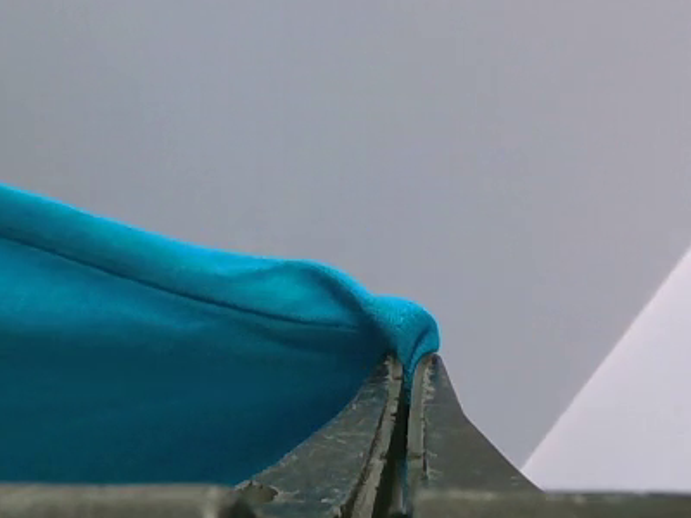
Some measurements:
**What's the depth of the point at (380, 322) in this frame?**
roughly 5.3 inches

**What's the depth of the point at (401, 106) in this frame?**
roughly 28.1 inches

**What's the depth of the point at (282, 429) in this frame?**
roughly 6.0 inches

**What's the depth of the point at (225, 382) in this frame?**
roughly 5.9 inches

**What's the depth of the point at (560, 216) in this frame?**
roughly 28.4 inches

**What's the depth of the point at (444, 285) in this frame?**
roughly 30.1 inches

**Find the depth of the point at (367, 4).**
roughly 27.3 inches

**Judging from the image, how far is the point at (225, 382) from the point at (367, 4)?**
roughly 24.1 inches

